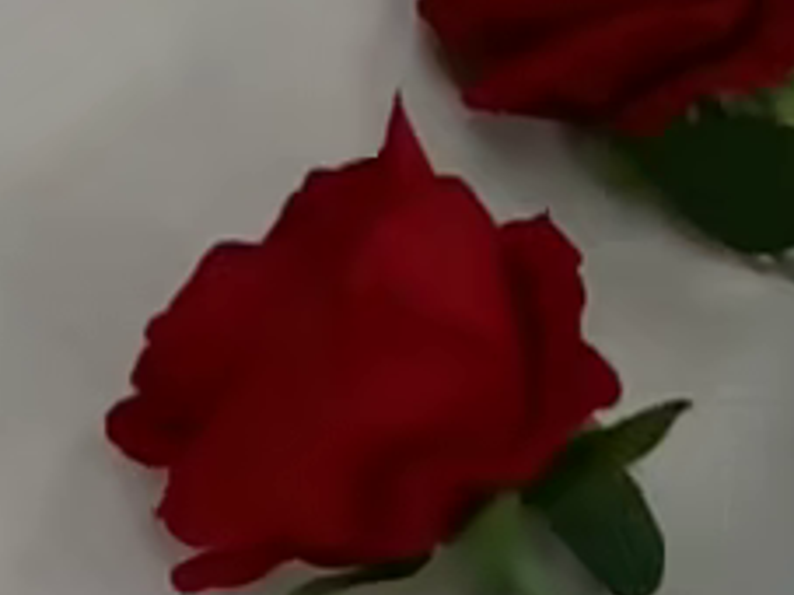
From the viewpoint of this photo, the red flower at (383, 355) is 20.7 centimeters away.
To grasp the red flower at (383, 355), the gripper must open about 8.2 centimeters.
